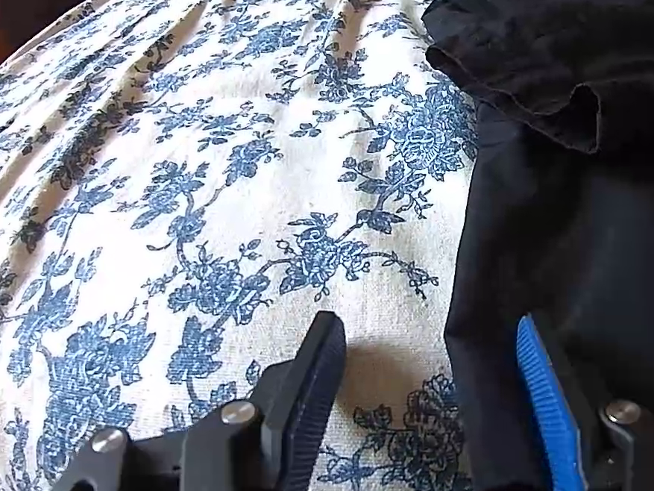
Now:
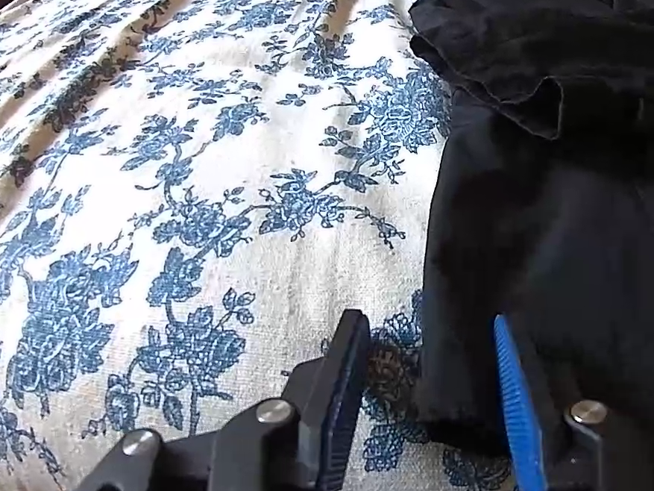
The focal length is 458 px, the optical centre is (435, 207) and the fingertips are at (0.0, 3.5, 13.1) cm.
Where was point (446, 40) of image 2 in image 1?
[467, 49]
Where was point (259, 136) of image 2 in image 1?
[273, 177]
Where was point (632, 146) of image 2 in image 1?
out of view
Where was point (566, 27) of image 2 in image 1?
[590, 21]
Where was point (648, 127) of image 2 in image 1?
out of view
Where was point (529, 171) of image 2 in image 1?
[564, 192]
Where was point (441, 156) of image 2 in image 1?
[470, 182]
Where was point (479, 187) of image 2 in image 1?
[513, 216]
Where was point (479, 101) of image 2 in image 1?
[506, 116]
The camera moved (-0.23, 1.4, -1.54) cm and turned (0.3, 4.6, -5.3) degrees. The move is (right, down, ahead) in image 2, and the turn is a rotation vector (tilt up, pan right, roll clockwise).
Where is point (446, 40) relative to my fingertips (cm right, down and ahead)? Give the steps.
Same point in image 1: (467, 49)
Lens distortion: too large to triangulate
Depth by eye ≈ 26.5 cm
Right of the camera ≈ 0.7 cm
Down from the camera ≈ -10.1 cm
From the fingertips = (right, down, depth) − fingertips = (0.7, -10.1, 26.5) − (0.0, 3.5, 13.1) = (0.7, -13.6, 13.4) cm
Between the fingers? no
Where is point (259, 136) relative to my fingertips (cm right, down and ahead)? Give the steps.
Same point in image 1: (273, 177)
Lens distortion: too large to triangulate
Depth by eye ≈ 20.7 cm
Right of the camera ≈ -8.5 cm
Down from the camera ≈ -3.4 cm
From the fingertips = (right, down, depth) − fingertips = (-8.5, -3.4, 20.7) − (0.0, 3.5, 13.1) = (-8.5, -6.9, 7.6) cm
Between the fingers? no
